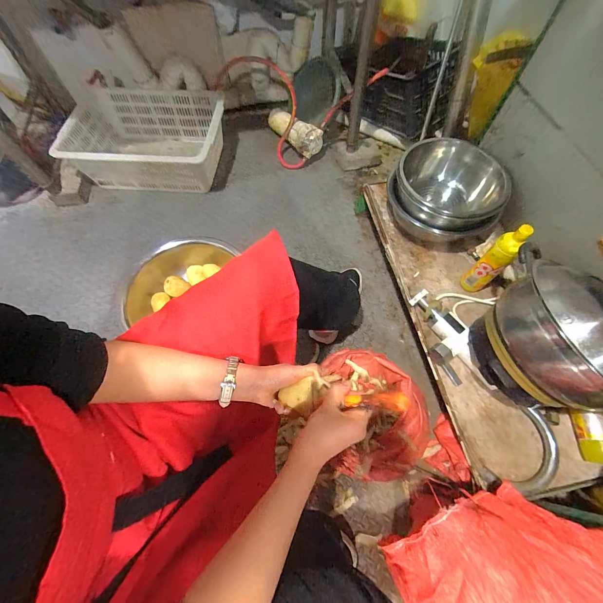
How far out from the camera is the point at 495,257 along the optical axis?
2.139 ft

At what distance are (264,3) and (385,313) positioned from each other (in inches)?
49.96

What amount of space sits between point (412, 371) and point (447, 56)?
1087 mm

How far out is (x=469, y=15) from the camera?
36.36 inches

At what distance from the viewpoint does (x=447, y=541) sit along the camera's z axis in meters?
0.375

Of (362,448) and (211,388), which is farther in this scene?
(362,448)

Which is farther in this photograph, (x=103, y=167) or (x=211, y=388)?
(x=103, y=167)

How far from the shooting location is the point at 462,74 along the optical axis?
1.015 meters

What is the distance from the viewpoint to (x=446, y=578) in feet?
1.219

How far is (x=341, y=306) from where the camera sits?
0.712 m

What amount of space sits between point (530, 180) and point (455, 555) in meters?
0.858

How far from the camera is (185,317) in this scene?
42.0 cm

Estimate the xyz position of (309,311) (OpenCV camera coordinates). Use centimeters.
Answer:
(1.8, 2.2, 63.5)

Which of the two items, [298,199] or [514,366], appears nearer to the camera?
[514,366]

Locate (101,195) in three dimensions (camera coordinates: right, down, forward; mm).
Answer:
(-794, -422, 1135)

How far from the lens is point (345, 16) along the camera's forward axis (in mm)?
1261

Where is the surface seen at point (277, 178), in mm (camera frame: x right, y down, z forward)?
(-97, -493, 1148)

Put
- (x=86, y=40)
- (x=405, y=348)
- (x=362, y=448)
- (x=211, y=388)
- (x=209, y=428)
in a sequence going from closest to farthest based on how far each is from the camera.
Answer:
(x=211, y=388)
(x=209, y=428)
(x=362, y=448)
(x=405, y=348)
(x=86, y=40)

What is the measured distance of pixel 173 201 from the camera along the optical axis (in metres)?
1.120

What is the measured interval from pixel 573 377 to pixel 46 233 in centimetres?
155.6

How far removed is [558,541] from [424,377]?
1.406 ft

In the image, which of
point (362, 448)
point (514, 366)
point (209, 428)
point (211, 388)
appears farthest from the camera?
point (362, 448)

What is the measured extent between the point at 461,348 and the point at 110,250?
113.5cm
